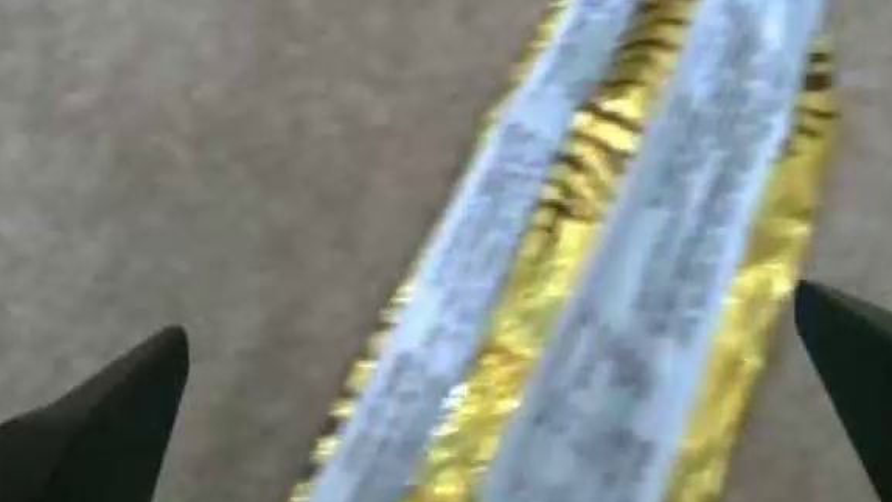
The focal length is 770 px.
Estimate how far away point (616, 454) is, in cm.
14.6
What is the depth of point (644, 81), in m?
0.165
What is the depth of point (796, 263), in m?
0.167
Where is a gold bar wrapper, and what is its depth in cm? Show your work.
Pixel: (581, 313)
Endpoints: (410, 268), (736, 433)
Span in pixels = sqrt((736 - 410)^2 + (433 - 268)^2) = 365 px
Physical span ≈ 7.1 cm
Distance = focal length * physical span / span in pixels = 770 * 7.1 / 365 = 15.0 cm
